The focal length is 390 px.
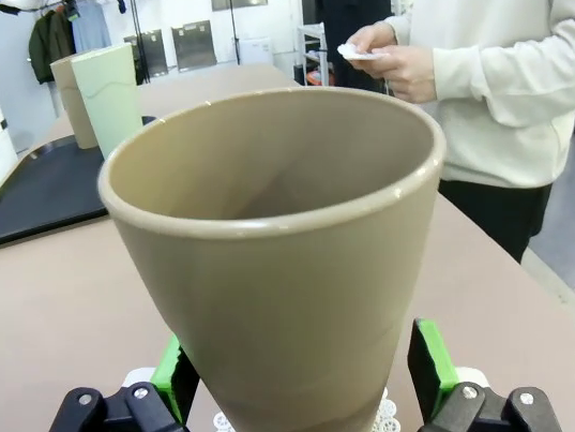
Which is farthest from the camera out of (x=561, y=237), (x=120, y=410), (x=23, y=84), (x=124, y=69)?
(x=23, y=84)

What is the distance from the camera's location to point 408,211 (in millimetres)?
71

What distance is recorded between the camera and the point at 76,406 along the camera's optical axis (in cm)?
8.3

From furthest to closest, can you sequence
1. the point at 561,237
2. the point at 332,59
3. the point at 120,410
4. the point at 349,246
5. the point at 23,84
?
the point at 23,84 → the point at 332,59 → the point at 561,237 → the point at 120,410 → the point at 349,246

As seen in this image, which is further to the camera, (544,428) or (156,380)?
(156,380)

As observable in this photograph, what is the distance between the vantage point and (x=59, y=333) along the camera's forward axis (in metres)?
0.251

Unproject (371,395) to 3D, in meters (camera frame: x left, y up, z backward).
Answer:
(-0.024, -0.052, -0.103)

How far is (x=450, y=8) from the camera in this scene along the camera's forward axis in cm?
50.7

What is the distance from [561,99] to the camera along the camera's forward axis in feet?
1.335

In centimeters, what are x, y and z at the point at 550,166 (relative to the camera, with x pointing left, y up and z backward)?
(-40.7, 7.8, -50.0)

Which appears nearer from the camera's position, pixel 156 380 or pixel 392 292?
pixel 392 292

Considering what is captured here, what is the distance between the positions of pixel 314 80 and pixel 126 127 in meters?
3.125

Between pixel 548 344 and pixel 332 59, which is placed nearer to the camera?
pixel 548 344

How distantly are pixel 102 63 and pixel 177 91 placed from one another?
0.432m

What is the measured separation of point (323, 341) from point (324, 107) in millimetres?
83

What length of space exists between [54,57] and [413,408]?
432.4cm

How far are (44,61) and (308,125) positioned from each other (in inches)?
169.29

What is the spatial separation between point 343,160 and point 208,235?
0.266ft

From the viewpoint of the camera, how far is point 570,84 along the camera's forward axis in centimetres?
38.7

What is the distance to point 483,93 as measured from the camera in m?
0.456

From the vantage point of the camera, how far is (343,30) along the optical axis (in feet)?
6.886

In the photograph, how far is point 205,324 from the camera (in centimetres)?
7.6

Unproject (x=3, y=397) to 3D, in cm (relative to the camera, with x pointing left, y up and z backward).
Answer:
(20.3, -12.6, -20.0)
